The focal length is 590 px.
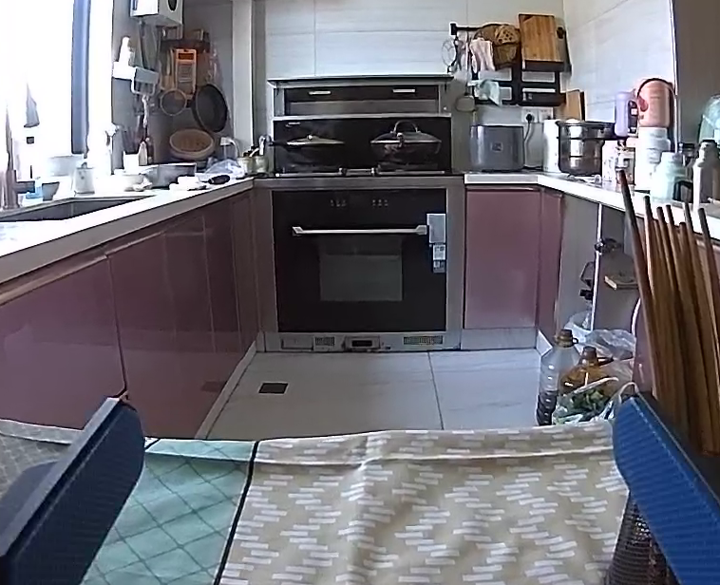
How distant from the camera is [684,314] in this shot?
0.278 m

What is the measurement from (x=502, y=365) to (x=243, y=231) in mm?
1238

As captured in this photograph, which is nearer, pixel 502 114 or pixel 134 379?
pixel 134 379

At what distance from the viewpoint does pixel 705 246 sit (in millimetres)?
290

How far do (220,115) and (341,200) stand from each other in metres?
0.902

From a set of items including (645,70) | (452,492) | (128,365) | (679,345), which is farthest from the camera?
(645,70)

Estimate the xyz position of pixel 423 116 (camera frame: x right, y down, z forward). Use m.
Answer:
(0.301, -0.839, 2.700)

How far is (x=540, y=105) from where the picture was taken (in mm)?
2827

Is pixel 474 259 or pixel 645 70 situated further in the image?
pixel 474 259

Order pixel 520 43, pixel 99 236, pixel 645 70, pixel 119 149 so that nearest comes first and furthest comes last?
pixel 99 236 → pixel 645 70 → pixel 119 149 → pixel 520 43

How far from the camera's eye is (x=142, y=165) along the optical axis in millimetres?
2255

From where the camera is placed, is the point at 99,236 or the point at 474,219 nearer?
the point at 99,236

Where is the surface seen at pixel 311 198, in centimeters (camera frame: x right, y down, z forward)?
(-21.0, -39.8, 247.5)

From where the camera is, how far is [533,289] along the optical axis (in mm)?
2554

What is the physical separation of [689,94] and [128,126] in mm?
2205

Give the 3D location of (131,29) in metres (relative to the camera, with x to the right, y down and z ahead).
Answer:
(-1.031, -1.143, 2.274)

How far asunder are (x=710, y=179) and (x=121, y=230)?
142.9cm

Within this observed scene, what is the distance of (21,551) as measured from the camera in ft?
0.221

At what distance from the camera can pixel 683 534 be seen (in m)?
0.077

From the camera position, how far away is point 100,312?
1.110m

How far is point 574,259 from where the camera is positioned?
2081mm

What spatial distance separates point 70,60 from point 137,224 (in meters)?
1.351

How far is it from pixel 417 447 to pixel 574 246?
1.841 meters
